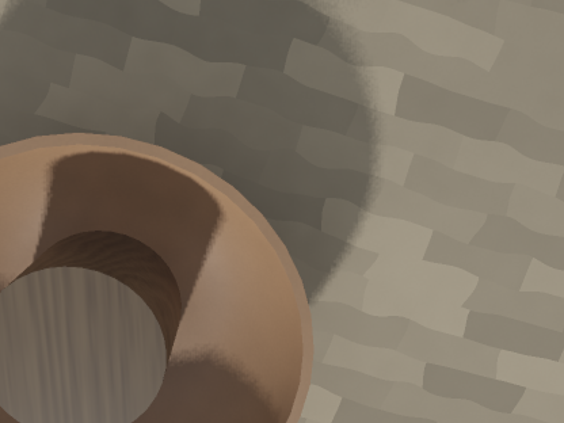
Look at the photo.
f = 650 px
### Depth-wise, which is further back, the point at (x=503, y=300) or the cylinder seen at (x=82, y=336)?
the point at (x=503, y=300)

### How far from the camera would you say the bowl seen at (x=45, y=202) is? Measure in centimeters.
19.3 cm

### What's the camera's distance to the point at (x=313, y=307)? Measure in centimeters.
21.2 cm

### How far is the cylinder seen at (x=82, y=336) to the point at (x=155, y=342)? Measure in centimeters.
1.9 cm

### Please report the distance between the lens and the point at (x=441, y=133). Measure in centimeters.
20.1 cm

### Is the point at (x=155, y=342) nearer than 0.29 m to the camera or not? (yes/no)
yes

